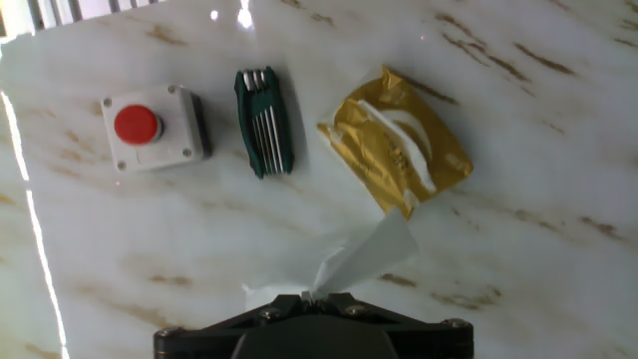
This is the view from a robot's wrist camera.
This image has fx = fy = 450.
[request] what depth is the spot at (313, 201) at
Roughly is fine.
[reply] ~47 cm
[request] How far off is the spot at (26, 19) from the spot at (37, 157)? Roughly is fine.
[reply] ~14 cm
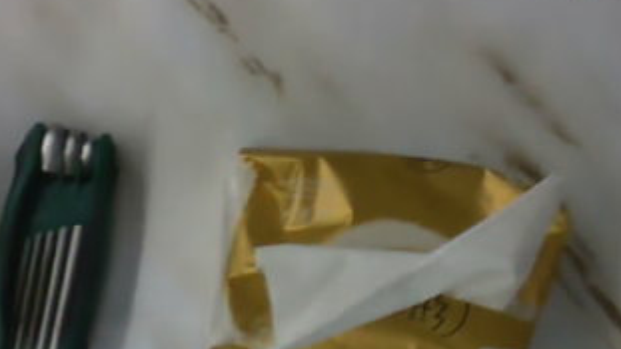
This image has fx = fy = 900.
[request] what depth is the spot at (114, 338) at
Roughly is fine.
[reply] ~39 cm
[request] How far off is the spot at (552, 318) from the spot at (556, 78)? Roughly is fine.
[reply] ~11 cm
